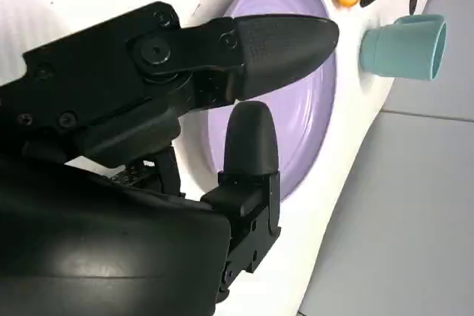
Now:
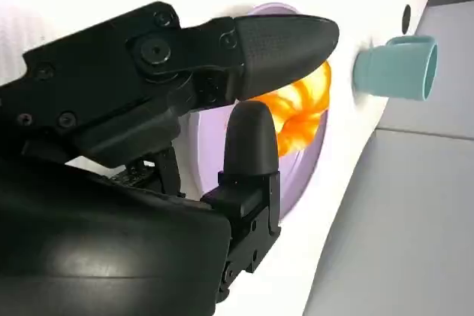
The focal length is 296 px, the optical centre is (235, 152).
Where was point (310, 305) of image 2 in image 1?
[310, 289]
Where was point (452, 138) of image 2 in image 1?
[458, 123]
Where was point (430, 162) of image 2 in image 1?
[434, 147]
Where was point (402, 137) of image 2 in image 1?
[406, 121]
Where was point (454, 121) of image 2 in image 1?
[460, 105]
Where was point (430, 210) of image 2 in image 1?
[434, 195]
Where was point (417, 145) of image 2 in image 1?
[421, 130]
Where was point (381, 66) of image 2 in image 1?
[388, 46]
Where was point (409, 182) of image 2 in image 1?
[413, 167]
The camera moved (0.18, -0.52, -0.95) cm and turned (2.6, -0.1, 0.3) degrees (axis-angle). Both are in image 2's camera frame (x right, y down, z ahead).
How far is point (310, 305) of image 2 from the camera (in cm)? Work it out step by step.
In image 1: (310, 289)
Lens distortion: small
Corrected for the turn = (310, 289) rotated by (-2.6, 0.1, -0.3) degrees = (313, 305)
Disparity in x = 313 - 310 = 3 px, too small to triangulate
Depth ≈ 45.4 cm
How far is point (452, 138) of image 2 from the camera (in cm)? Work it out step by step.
In image 1: (458, 123)
Lens distortion: small
Corrected for the turn = (458, 123) rotated by (-2.6, 0.1, -0.3) degrees = (458, 135)
Disparity in x = 458 - 452 = 6 px, too small to triangulate
Depth ≈ 47.8 cm
